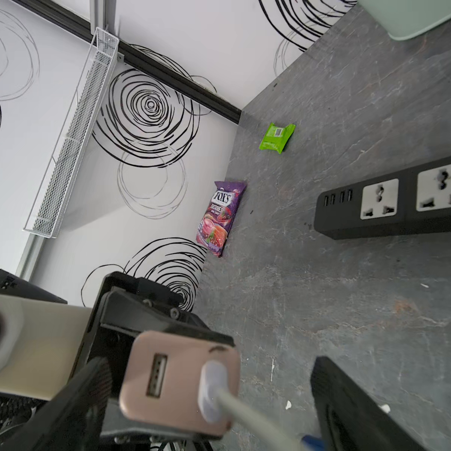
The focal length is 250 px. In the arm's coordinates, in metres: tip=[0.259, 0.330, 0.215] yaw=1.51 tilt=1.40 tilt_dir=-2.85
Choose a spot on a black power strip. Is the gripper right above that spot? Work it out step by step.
Black power strip: at (448, 194)
Going straight down, the gripper lands at: (213, 368)
Gap right in the picture ≈ 0.054 m
Gap up in the picture ≈ 0.120 m
Picture right, in the arm's axes = (cos(yaw), sin(yaw)) = (cos(1.51), sin(1.51)) = (0.061, 0.998)
Picture up, in the arm's axes = (-sin(yaw), cos(yaw)) = (-0.998, 0.061)
Move = gap right × picture right + gap up × picture up = 0.054 × (0.061, 0.998) + 0.120 × (-0.998, 0.061) = (-0.116, 0.061) m
New position = tip + move = (0.259, 0.330) + (-0.116, 0.061) = (0.143, 0.391) m
Distance to move = √((-0.116)² + 0.061²) = 0.131 m
Lined up (within 0.02 m)? 0.131 ≥ 0.02, so no
